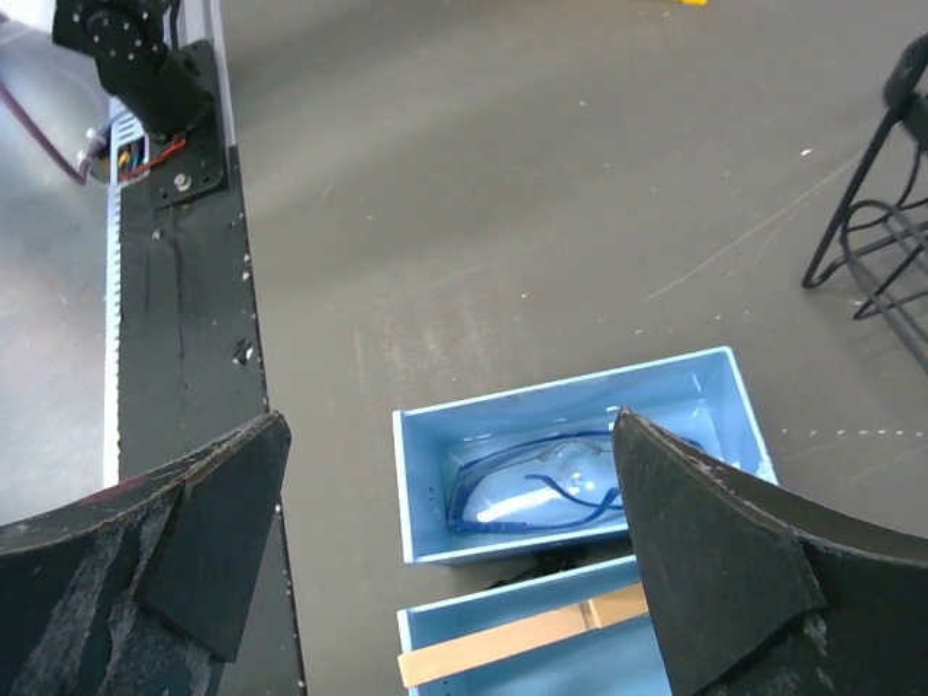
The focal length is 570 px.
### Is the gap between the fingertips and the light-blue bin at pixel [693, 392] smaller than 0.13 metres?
No

